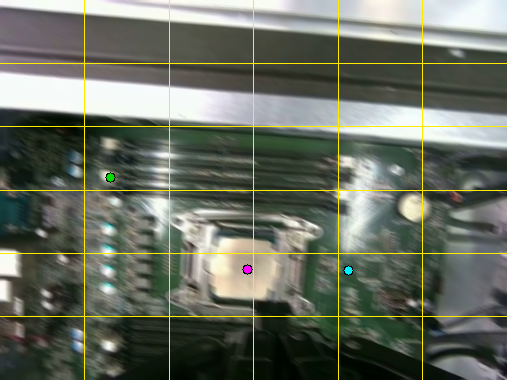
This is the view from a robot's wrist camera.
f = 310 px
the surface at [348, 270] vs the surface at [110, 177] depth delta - 3.0 centimeters
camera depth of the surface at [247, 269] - 21.5 centimeters
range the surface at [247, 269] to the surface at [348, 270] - 7.3 centimeters
